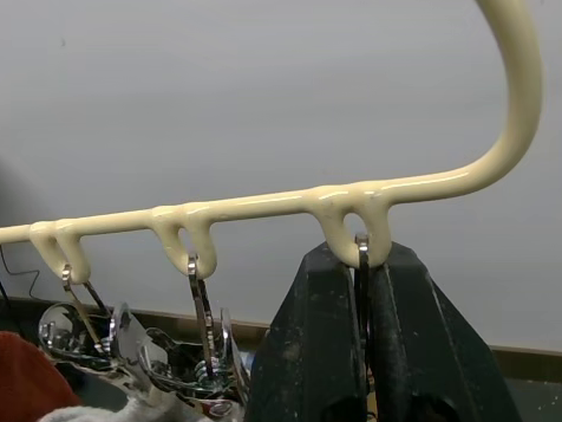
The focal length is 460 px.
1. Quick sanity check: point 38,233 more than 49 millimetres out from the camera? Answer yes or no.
Yes
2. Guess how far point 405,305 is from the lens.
Its depth is about 71 millimetres.
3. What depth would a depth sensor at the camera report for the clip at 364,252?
That's 84 millimetres.
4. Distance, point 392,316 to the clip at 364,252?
They're about 16 millimetres apart.
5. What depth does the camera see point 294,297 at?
Its depth is about 76 millimetres.
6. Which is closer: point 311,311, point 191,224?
Pretty sure it's point 311,311.
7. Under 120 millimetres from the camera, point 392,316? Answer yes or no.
Yes
